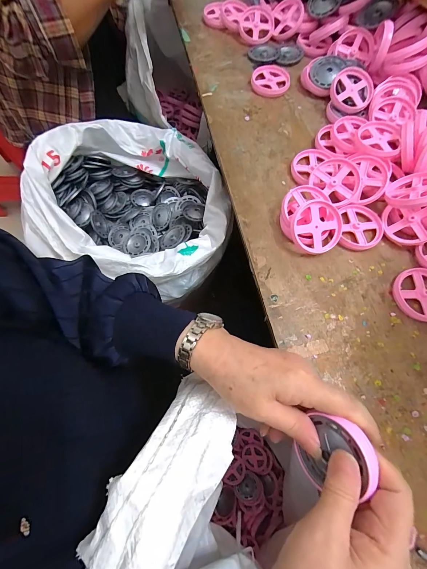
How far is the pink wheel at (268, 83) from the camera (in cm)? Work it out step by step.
Opposite edges: (250, 81), (290, 81)
True span ≈ 6.9 cm
Span in the image = 290 - 250 = 40 px
Focal length ≈ 270 px
Distance = focal length * true span / span in the image = 270 * 6.9 / 40 = 46.6 cm
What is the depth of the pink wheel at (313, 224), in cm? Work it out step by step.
Opposite edges: (315, 199), (315, 255)
True span ≈ 6.9 cm
Span in the image = 255 - 199 = 56 px
Distance = focal length * true span / span in the image = 270 * 6.9 / 56 = 33.3 cm
